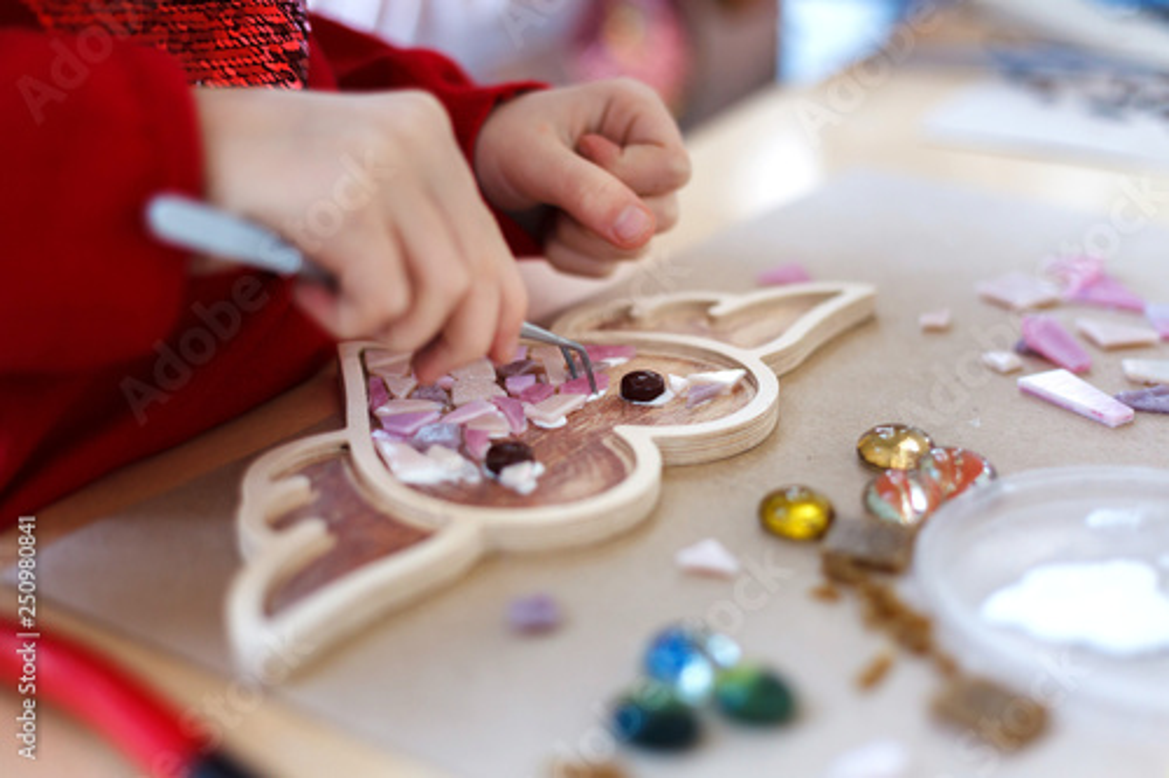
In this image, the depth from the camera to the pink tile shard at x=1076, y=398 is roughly 551 mm.
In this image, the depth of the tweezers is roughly 453 mm.
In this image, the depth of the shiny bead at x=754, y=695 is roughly 415 mm.
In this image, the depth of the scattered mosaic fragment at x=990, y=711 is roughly 414 mm.
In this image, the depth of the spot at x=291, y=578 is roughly 457 mm.
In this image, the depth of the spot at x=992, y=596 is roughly 451 mm.
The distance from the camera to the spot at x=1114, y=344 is 599 mm.
